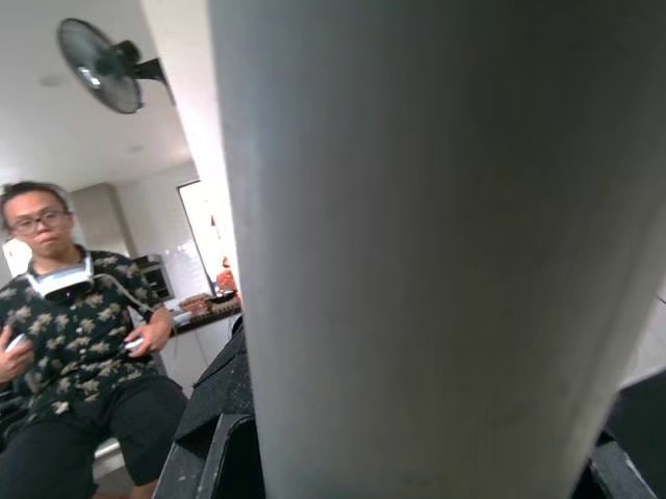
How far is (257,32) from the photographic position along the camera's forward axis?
0.041 m

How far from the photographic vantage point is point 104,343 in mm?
1323

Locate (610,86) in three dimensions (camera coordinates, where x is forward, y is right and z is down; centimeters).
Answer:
(3.7, 2.4, -1.4)

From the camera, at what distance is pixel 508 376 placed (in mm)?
48

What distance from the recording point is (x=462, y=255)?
4.2 centimetres

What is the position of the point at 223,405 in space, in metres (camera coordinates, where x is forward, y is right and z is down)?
(0.065, -0.017, 0.025)

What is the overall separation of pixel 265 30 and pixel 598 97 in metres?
0.031

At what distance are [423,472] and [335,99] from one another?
0.156 ft

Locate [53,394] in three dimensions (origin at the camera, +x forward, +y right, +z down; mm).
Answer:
(1213, -802, 427)

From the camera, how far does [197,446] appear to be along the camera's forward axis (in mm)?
62

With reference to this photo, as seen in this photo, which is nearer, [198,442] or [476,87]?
[476,87]

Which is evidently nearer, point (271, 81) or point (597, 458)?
point (271, 81)

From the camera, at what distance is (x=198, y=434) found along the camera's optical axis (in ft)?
0.207

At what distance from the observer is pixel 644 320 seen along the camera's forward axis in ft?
0.169

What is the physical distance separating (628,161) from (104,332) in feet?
5.013

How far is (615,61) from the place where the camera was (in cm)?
3.6

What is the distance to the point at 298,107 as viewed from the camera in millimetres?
42

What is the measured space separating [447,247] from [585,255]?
0.56 inches

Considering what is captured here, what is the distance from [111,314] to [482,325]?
1.541 meters
